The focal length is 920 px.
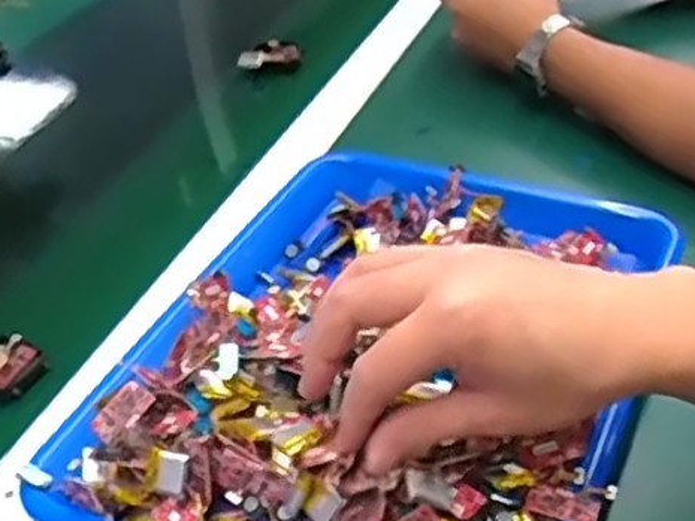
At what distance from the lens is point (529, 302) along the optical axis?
0.339 m

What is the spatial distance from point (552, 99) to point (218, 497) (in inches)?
16.54

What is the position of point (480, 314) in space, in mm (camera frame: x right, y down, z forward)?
(49, 20, 332)

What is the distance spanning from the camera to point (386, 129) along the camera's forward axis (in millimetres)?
785

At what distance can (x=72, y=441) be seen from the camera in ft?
1.406

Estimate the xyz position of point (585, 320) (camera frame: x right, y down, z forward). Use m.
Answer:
(0.089, 0.023, 0.341)

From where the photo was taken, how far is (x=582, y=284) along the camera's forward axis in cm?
35.7

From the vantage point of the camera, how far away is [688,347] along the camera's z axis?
0.342m

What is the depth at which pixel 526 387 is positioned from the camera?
34.0cm

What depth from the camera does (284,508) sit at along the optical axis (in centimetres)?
40.4

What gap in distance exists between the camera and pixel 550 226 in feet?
1.882

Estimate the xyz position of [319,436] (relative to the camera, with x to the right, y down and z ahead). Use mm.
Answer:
(-12, 79, 402)

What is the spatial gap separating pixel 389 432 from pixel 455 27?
1.526 ft

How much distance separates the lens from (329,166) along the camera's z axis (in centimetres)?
62.7
